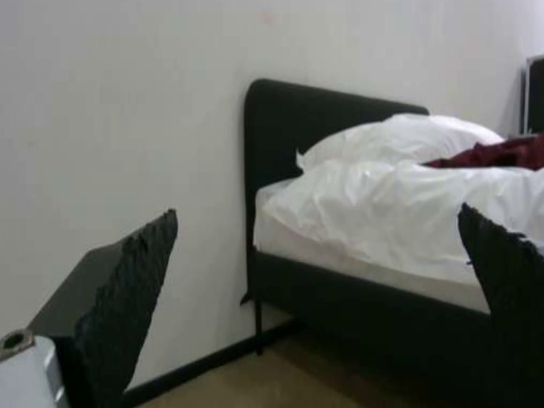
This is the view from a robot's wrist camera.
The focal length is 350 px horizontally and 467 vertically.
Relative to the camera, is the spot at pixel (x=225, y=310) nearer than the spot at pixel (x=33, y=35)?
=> no
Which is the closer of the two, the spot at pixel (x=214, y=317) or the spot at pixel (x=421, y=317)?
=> the spot at pixel (x=421, y=317)
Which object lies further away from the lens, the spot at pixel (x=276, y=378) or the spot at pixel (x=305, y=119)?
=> the spot at pixel (x=305, y=119)
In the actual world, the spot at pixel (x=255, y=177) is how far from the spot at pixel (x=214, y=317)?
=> 0.42 m
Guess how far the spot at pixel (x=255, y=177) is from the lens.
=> 1.35 m
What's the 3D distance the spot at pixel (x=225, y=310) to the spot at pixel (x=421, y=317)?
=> 0.74 m
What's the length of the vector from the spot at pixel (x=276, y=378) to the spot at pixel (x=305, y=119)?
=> 0.77 m
